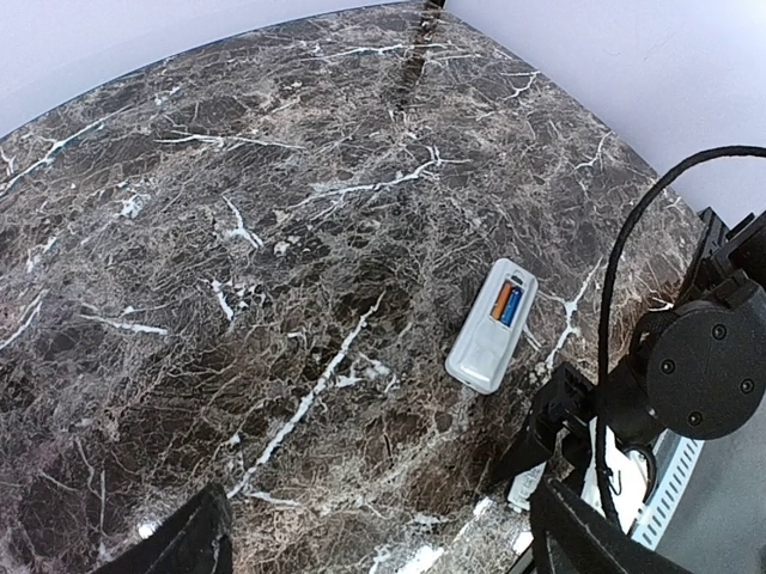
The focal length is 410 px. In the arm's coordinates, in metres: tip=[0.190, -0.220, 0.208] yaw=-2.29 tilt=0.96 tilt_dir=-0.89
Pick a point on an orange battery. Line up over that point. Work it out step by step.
Orange battery: at (504, 295)
Going straight down, the gripper lands at: (315, 503)
Gap right in the image ≈ 0.157 m
Gap up in the image ≈ 0.172 m
Image right, in the arm's axes = (cos(yaw), sin(yaw)) = (cos(-2.29), sin(-2.29)) = (-0.659, -0.752)
Image up, in the arm's axes = (-sin(yaw), cos(yaw)) = (0.752, -0.659)
Move = gap right × image right + gap up × image up = 0.157 × (-0.659, -0.752) + 0.172 × (0.752, -0.659) = (0.026, -0.231) m
New position = tip + move = (0.190, -0.220) + (0.026, -0.231) = (0.216, -0.451) m
Distance to move = √(0.026² + (-0.231)²) = 0.232 m
Lined up to begin with (within 0.02 m)? 0.232 ≥ 0.02, so no
